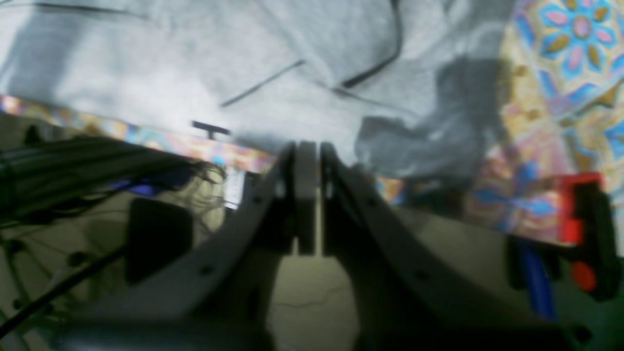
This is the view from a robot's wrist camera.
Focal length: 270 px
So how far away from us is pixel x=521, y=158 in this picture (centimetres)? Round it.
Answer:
21 cm.
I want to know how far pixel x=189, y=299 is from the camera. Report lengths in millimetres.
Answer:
50 mm.
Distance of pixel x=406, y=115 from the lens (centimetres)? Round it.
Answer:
21 cm.
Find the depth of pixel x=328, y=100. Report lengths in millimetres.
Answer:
215 mm.
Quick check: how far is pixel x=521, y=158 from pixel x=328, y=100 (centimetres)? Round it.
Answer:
16 cm.
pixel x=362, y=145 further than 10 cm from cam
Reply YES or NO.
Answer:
YES.
